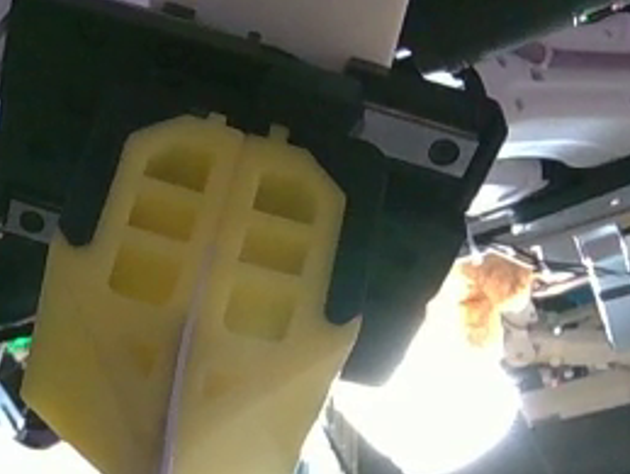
Q1. The spot at [368, 190] and the spot at [161, 312]: which is further from the camera?
A1. spot at [368, 190]

Q2. Which lies at a shorter distance from the camera: the card at pixel [169, 458] or the spot at [171, 164]?
A2. card at pixel [169, 458]

Q3. Estimate the distance between the camera and the spot at [356, 407]. Report lengths in cm. Round it.
A3. 88

Q4. Distance of the spot at [332, 202] from the lens in cm? Round it.
A4. 16

Q5. From the camera, how far is the spot at [154, 3] in cm? Round it.
A5. 20

